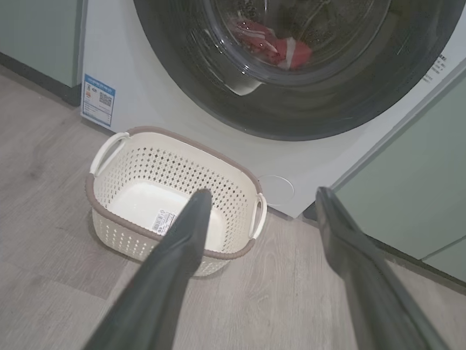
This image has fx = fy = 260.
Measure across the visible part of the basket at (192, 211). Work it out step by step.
True size ≈ 31.2 cm
Opposite edges: (90, 168), (255, 239)
Size in pixels = sqrt((255 - 90)^2 + (239 - 168)^2) = 180 px
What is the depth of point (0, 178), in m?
0.498
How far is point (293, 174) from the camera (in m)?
0.675
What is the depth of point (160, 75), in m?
0.543
